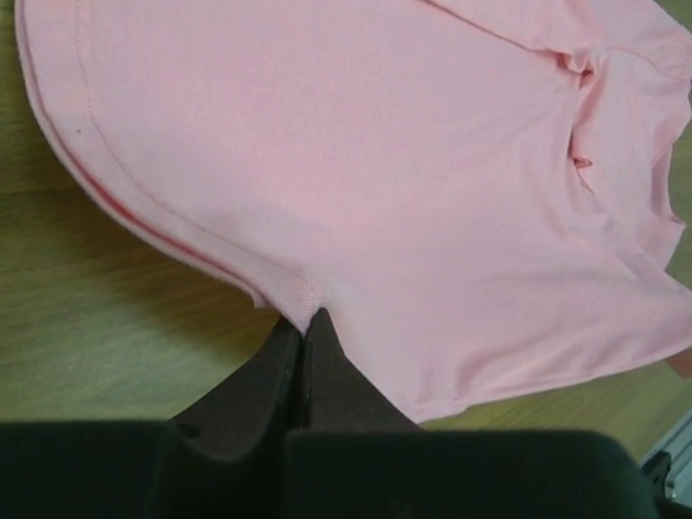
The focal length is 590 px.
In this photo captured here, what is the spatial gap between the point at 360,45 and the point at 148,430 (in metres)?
0.280

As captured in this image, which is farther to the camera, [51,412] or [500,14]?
[500,14]

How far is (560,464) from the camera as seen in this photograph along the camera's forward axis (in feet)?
0.108

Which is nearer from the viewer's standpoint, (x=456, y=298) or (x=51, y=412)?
(x=51, y=412)

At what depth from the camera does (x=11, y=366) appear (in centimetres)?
19.4

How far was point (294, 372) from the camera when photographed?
10.3 centimetres

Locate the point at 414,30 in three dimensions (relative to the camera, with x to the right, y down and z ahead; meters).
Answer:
(0.037, -0.123, 0.315)

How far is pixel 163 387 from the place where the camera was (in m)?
0.234

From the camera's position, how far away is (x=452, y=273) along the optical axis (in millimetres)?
335

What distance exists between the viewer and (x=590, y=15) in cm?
43.0

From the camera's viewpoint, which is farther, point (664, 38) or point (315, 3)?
point (664, 38)

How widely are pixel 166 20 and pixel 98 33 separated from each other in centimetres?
2.8

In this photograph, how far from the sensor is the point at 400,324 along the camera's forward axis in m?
0.303

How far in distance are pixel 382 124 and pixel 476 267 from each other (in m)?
0.104

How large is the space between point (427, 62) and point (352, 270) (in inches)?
4.98

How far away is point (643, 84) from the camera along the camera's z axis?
508mm

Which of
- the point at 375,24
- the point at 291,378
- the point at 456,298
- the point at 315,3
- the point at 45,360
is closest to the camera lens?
the point at 291,378

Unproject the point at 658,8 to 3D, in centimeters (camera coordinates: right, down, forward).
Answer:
(27.7, -22.3, 51.9)

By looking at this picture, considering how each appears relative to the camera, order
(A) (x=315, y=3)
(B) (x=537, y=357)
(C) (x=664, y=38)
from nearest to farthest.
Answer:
1. (A) (x=315, y=3)
2. (B) (x=537, y=357)
3. (C) (x=664, y=38)

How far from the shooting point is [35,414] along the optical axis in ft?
0.659

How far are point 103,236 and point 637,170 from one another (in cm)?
45.3

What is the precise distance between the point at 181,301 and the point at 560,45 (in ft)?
1.049

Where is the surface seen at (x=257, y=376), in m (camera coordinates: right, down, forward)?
(-0.015, 0.019, 0.098)
